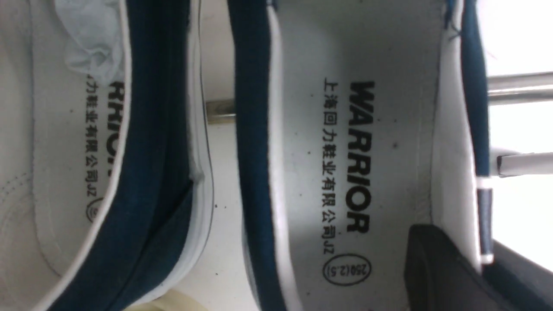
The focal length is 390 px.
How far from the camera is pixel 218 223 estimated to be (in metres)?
0.244

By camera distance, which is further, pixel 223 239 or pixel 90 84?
pixel 223 239

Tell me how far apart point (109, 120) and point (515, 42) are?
220mm

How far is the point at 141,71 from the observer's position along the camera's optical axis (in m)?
0.106

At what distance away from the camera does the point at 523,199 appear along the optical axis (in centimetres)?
22.3

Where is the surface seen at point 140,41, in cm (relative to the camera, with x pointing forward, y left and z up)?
(10.5, 3.6, 3.1)

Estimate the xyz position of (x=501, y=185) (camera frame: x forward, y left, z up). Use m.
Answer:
(0.225, -0.128, -0.015)

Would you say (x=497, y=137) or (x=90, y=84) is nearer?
(x=90, y=84)

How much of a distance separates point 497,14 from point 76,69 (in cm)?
22.2

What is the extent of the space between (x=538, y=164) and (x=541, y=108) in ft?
0.106

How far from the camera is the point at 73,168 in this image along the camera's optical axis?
0.153 meters

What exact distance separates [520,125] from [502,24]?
2.33 inches

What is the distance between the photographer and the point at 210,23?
0.242 m

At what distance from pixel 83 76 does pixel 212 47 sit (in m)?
0.106

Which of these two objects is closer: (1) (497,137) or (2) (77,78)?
(2) (77,78)

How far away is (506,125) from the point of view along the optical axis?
22.4 centimetres

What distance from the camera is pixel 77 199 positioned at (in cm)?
15.4

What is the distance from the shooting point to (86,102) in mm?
150

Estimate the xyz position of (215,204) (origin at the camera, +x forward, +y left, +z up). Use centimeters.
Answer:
(24.5, 3.8, -2.8)

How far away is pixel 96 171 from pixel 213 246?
107mm

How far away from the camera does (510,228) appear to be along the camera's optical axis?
8.81 inches
